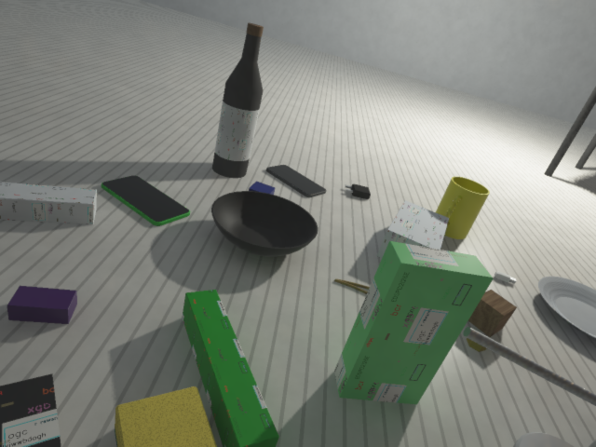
further back: the plug at (358,191) or the bowl at (264,223): the plug
the mug at (462,206) z distance from camera: 87.3 cm
sensor-to-phone at (145,200) distance: 71.3 cm
the point at (498,317) depth estimate: 62.2 cm
